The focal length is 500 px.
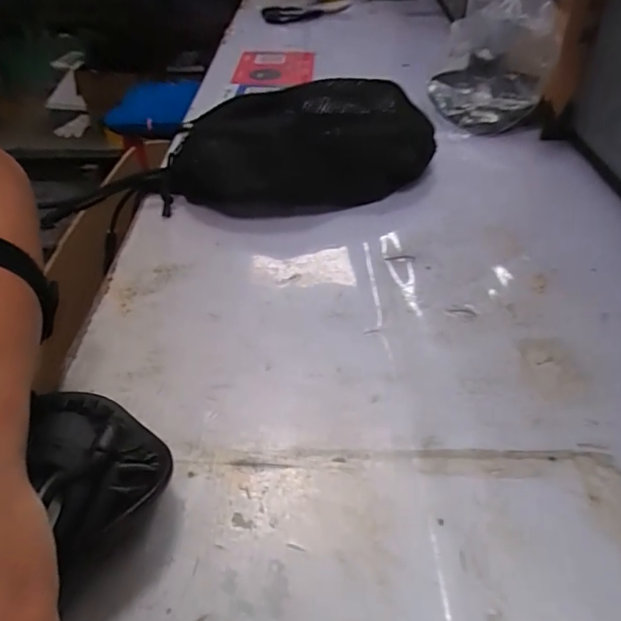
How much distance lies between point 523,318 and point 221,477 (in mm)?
241

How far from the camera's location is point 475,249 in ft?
1.42

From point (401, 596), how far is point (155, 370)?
198mm

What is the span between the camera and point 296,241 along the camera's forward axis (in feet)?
1.47

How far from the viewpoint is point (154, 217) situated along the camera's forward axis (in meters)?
0.47

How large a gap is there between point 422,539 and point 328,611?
5.7cm

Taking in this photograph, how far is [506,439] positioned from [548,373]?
0.220ft

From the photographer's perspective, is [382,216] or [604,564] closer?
[604,564]

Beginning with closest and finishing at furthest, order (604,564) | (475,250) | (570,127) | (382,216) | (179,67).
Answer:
(604,564) < (475,250) < (382,216) < (570,127) < (179,67)

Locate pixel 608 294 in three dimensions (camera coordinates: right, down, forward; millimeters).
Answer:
(231, -12, 389)

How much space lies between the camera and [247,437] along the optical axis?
0.29 m

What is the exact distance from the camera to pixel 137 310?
0.38 meters

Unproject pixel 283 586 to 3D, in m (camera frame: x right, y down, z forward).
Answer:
(-0.013, 0.129, 0.234)

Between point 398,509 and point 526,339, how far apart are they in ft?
0.54

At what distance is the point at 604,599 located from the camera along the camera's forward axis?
230mm

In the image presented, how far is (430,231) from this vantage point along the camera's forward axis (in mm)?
452

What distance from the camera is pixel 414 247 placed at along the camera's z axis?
16.92 inches

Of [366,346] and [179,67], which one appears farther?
[179,67]

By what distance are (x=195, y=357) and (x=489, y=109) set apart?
0.47m

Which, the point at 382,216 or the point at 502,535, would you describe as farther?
the point at 382,216

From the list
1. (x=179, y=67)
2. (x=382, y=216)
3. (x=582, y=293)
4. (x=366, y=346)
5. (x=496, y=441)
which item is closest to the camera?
(x=496, y=441)

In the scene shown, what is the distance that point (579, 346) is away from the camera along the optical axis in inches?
13.56

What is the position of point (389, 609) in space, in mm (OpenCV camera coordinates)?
(36, 135, 226)
